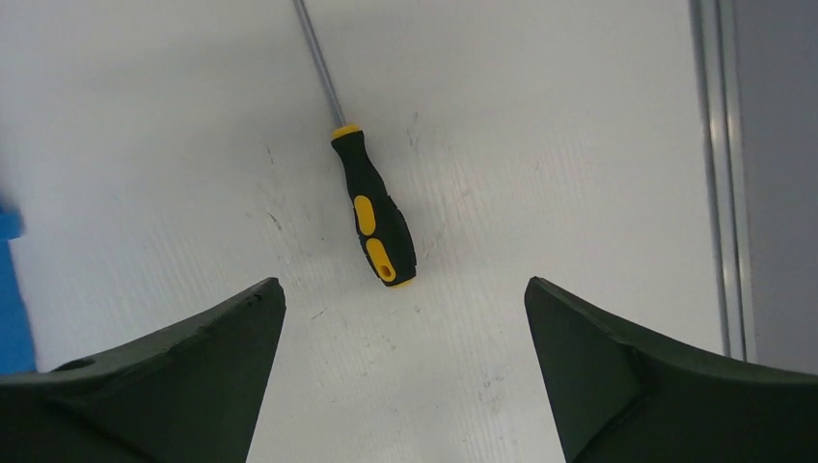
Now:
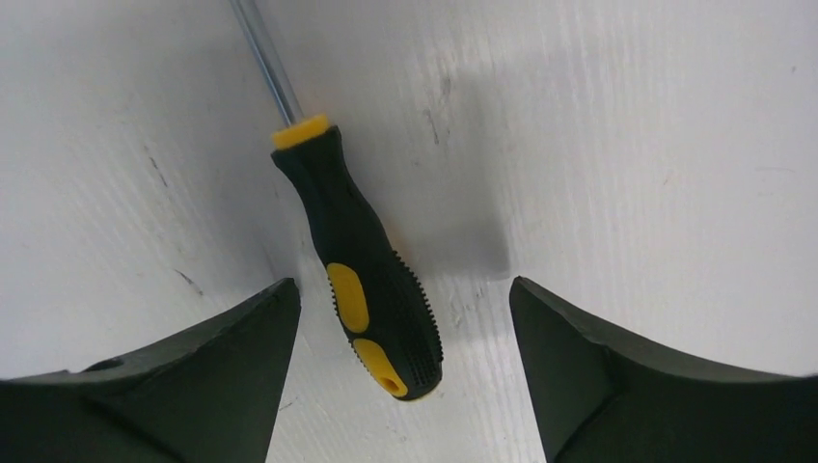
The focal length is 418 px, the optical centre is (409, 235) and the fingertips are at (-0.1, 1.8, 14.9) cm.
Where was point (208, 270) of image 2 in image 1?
[287, 214]
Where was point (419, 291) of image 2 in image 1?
[402, 219]
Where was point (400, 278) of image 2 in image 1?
[393, 209]
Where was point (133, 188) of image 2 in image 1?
[254, 164]
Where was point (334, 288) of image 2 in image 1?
[356, 212]
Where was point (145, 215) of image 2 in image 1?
[256, 180]
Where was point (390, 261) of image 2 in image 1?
[387, 200]
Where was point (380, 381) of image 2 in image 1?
[379, 268]
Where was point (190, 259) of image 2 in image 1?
[278, 207]
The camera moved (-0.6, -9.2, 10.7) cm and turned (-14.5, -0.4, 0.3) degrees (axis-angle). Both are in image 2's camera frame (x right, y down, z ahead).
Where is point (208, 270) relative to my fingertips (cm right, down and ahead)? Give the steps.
Same point in image 1: (287, 214)
Lens distortion: small
With the camera's turn undone = (287, 214) rotated by (14.5, 0.4, -0.3) degrees = (284, 105)
Parallax in y = 105 - 270 = -165 px
Pixels from centre = 105 - 235 = -130 px
Depth = (focal length * move down - pixels from centre * move ahead) / parallax = (418 * (-9.2) - (-130) * 10.7) / (-165) = (-3845.6 - (-1391)) / (-165) = -2454.6 / (-165) = 14.9 cm
Right of the camera = (x - centre x) * depth / focal length = (208 - 409) * 14.9 / 418 = -7.2 cm
Down from the camera = (y - centre y) * depth / focal length = (270 - 235) * 14.9 / 418 = 1.2 cm
Offset = (right, down, depth) - fingertips = (-7.2, 1.2, 14.9) - (-0.1, 1.8, 14.9) = (-7.1, -0.6, 0.0) cm
Between the fingers? no
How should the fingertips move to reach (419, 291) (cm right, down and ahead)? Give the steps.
Same point in image 1: (402, 219)
Lens distortion: small
With the camera's turn undone = (402, 219) rotated by (14.5, 0.4, -0.3) degrees = (404, 110)
Parallax in y = 110 - 291 = -181 px
Pixels from centre = 110 - 235 = -125 px
Depth = (focal length * move down - pixels from centre * move ahead) / parallax = (418 * (-9.2) - (-125) * 10.7) / (-181) = (-3845.6 - (-1337.5)) / (-181) = -2508.1 / (-181) = 13.9 cm
Right of the camera = (x - centre x) * depth / focal length = (419 - 409) * 13.9 / 418 = 0.3 cm
Down from the camera = (y - centre y) * depth / focal length = (291 - 235) * 13.9 / 418 = 1.9 cm
Offset = (right, down, depth) - fingertips = (0.3, 1.9, 13.9) - (-0.1, 1.8, 14.9) = (0.4, 0.1, -1.0) cm
Between the fingers? yes
